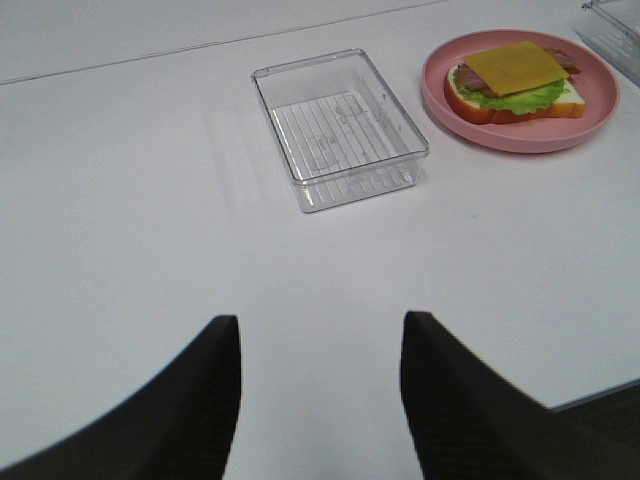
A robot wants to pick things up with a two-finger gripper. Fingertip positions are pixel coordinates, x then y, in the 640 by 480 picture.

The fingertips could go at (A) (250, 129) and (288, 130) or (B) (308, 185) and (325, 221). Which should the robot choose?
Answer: A

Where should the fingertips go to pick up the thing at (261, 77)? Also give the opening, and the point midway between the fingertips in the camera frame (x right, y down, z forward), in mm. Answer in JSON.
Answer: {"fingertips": [[266, 150], [287, 145]], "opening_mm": 23, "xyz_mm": [-43, -74, 518]}

